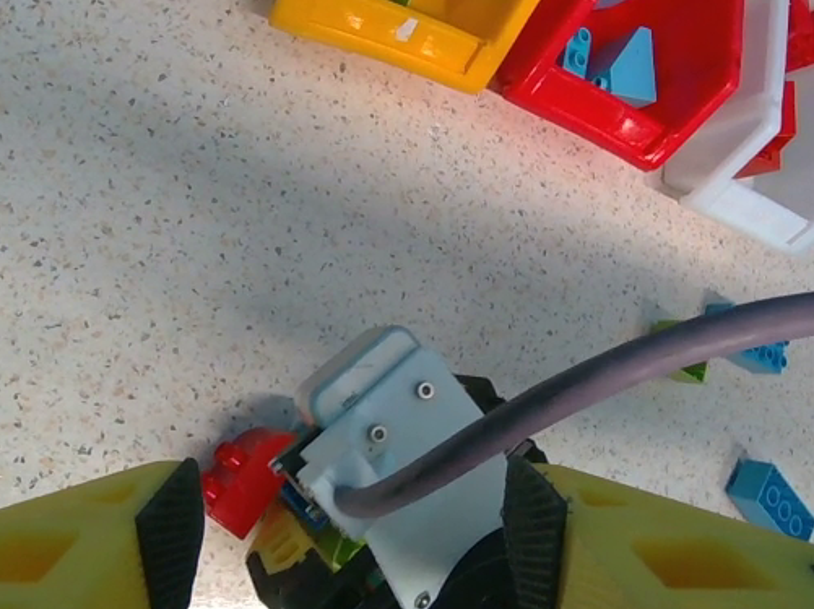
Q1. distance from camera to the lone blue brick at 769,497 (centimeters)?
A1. 42.4

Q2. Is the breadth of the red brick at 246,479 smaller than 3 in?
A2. yes

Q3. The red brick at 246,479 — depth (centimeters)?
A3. 25.9

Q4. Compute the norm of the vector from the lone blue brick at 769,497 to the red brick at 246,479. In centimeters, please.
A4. 37.4

